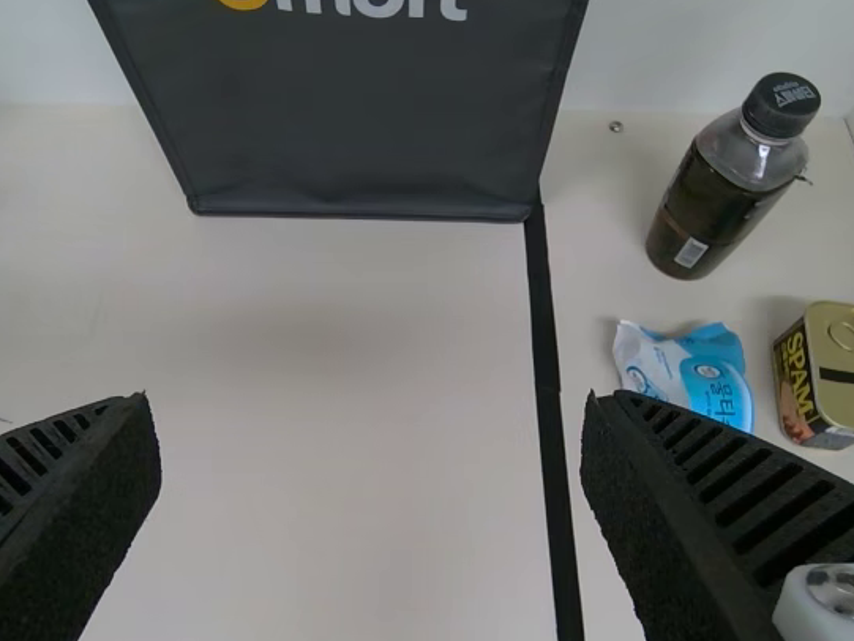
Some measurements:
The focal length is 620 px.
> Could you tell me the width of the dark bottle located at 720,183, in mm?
72
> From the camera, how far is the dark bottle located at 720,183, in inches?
16.4
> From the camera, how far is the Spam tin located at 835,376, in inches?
16.8
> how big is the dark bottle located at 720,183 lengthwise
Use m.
0.167
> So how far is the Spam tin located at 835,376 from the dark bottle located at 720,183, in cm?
15.7
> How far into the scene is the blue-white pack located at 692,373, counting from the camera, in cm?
41.1
